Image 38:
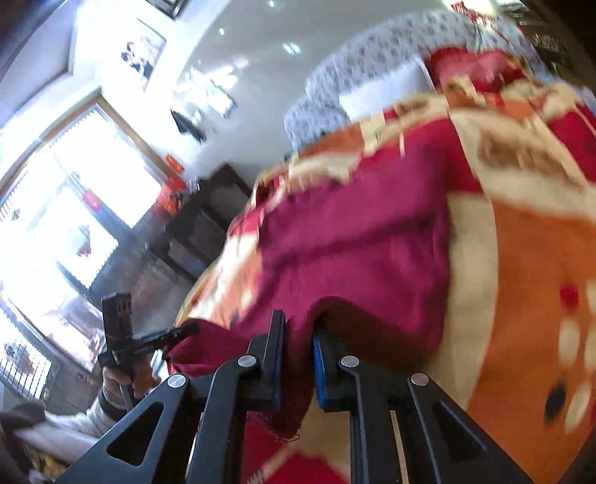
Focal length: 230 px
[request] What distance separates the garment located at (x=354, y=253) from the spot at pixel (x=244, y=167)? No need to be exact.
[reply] 1876mm
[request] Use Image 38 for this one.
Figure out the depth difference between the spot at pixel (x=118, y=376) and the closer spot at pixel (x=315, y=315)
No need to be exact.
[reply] 139mm
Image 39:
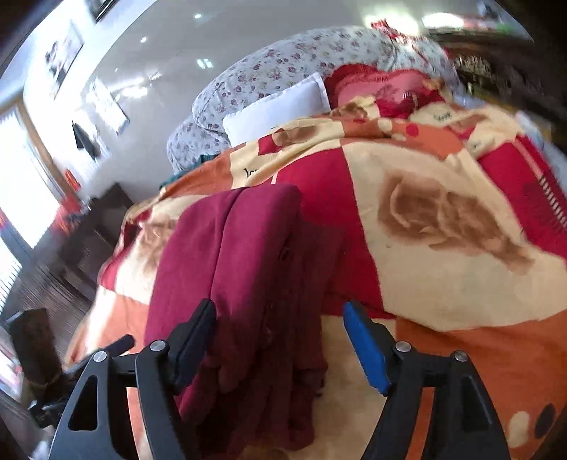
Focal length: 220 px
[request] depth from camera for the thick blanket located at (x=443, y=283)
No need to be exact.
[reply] 134mm
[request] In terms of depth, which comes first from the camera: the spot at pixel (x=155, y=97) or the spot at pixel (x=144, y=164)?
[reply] The spot at pixel (x=155, y=97)
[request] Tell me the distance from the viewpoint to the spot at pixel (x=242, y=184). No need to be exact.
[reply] 442mm
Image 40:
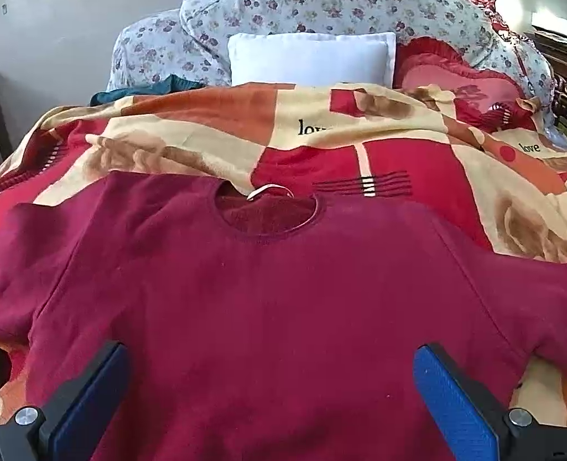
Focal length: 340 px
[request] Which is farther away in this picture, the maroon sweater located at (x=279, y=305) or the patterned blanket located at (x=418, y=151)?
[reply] The patterned blanket
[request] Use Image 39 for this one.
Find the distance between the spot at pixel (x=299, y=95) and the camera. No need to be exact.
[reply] 584mm
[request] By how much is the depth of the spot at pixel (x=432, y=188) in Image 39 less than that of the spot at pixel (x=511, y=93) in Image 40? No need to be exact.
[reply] 421mm
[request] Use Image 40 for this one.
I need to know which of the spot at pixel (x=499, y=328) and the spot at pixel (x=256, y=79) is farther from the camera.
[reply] The spot at pixel (x=256, y=79)
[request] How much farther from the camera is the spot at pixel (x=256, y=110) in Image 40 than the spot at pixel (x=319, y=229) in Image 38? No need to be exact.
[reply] 111mm
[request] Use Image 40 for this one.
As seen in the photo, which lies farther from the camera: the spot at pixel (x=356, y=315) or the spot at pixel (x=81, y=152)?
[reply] The spot at pixel (x=81, y=152)
